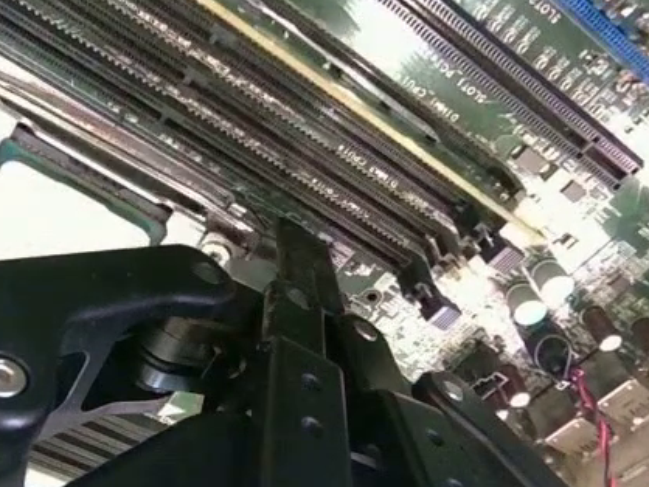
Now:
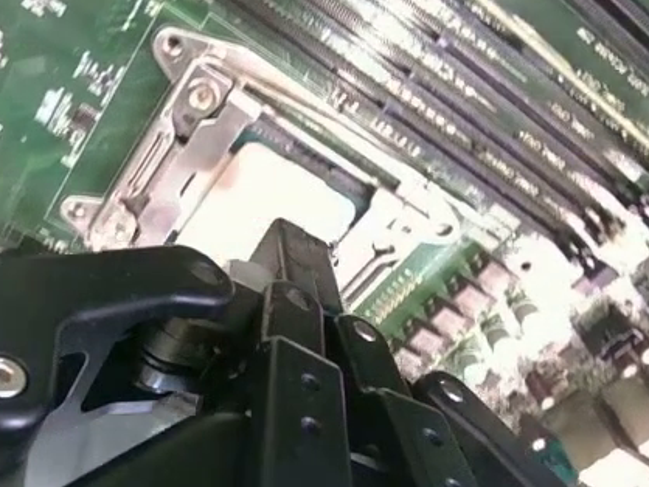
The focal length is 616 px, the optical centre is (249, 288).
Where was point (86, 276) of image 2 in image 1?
on the gripper
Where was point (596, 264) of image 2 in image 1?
[438, 299]
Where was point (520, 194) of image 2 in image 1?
[348, 219]
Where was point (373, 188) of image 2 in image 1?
[169, 211]
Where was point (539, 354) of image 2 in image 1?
hidden
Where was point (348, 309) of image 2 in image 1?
hidden
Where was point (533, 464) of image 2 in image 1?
on the gripper
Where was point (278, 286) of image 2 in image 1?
on the gripper
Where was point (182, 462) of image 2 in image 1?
on the gripper
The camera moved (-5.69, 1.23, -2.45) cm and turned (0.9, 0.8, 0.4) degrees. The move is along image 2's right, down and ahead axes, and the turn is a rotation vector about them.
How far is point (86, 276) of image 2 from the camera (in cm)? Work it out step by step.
Same point in image 1: it moves with the camera, so can't triangulate
Depth ≈ 9.5 cm
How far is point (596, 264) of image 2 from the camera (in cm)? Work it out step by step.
Same point in image 1: (438, 299)
Lens distortion: small
Without the rotation = (438, 299) rotated by (-0.9, -0.8, -0.4) degrees = (429, 307)
Disparity in x = 429 − 596 = -167 px
Pixels from centre = 429 − 249 = 180 px
Depth = (focal length × move right − pixels from centre × move ahead) / disparity = (616 × (-5.69) − 180 × (-2.45)) / (-167) = (-3505.04 − (-441)) / (-167) = -3064.04 / (-167) = 18.3 cm
